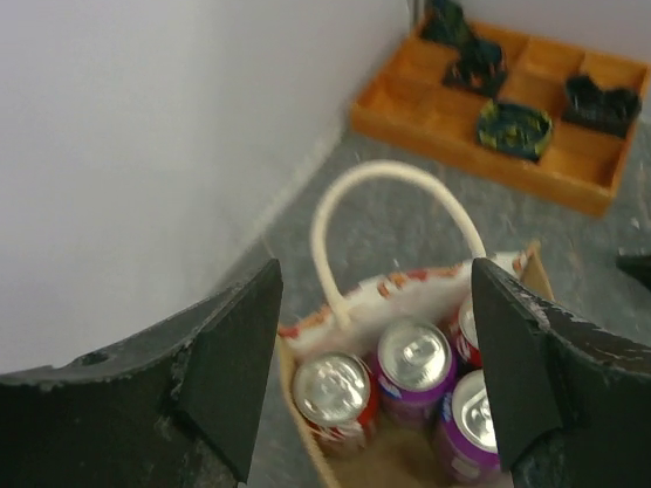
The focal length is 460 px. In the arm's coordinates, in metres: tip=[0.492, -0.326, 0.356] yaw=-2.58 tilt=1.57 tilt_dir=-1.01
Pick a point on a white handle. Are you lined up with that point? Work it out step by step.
White handle: pixel (377, 169)
Where the gripper would land if lowered straight down: (412, 460)
Error right in the image ≈ -0.006 m
Error up in the image ≈ 0.126 m
Image right, in the arm's axes = (cos(yaw), sin(yaw)) = (cos(-2.58), sin(-2.58)) = (-0.846, -0.533)
Image up, in the arm's axes = (-sin(yaw), cos(yaw)) = (0.533, -0.846)
Move = error right · image right + error up · image up = -0.006 · (-0.846, -0.533) + 0.126 · (0.533, -0.846) = (0.072, -0.103) m
Goal = tip + move = (0.492, -0.326) + (0.072, -0.103) = (0.564, -0.429) m
Length of the move = √(0.072² + (-0.103)²) = 0.126 m
Lined up (within 0.02 m)? 0.126 ≥ 0.02, so no
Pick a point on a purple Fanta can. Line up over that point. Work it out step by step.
Purple Fanta can: pixel (416, 364)
Where the gripper would land if lowered straight down: (412, 460)
Error right in the image ≈ 0.010 m
Error up in the image ≈ 0.044 m
Image right, in the arm's axes = (cos(yaw), sin(yaw)) = (cos(-2.58), sin(-2.58)) = (-0.846, -0.533)
Image up, in the arm's axes = (-sin(yaw), cos(yaw)) = (0.533, -0.846)
Move = error right · image right + error up · image up = 0.010 · (-0.846, -0.533) + 0.044 · (0.533, -0.846) = (0.015, -0.043) m
Goal = tip + move = (0.492, -0.326) + (0.015, -0.043) = (0.507, -0.369) m
Length of the move = √(0.015² + (-0.043)²) = 0.046 m
Lined up to begin with (within 0.02 m)? 0.046 ≥ 0.02, so no
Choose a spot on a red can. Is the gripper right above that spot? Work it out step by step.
Red can: pixel (335, 399)
Where the gripper would land if lowered straight down: (412, 460)
Error right in the image ≈ -0.049 m
Error up in the image ≈ 0.021 m
Image right, in the arm's axes = (cos(yaw), sin(yaw)) = (cos(-2.58), sin(-2.58)) = (-0.846, -0.533)
Image up, in the arm's axes = (-sin(yaw), cos(yaw)) = (0.533, -0.846)
Move = error right · image right + error up · image up = -0.049 · (-0.846, -0.533) + 0.021 · (0.533, -0.846) = (0.053, 0.008) m
Goal = tip + move = (0.492, -0.326) + (0.053, 0.008) = (0.545, -0.318) m
Length of the move = √(0.053² + 0.008²) = 0.054 m
Lined up (within 0.02 m)? 0.054 ≥ 0.02, so no
